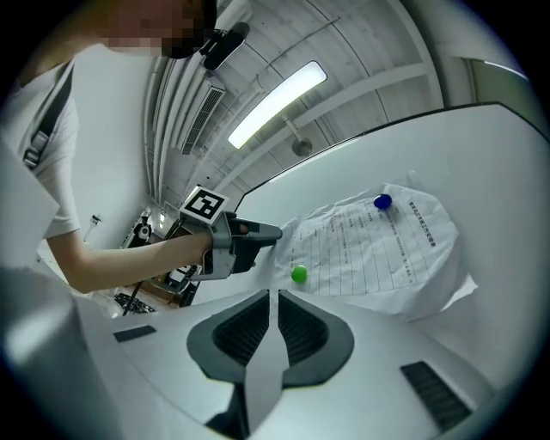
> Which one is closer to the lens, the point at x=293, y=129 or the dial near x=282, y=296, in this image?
I'd need a view that shows the dial, and this one doesn't.
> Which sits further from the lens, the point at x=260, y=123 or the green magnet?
The point at x=260, y=123.
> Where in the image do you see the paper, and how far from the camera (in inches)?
x=387, y=249, 5.5 in
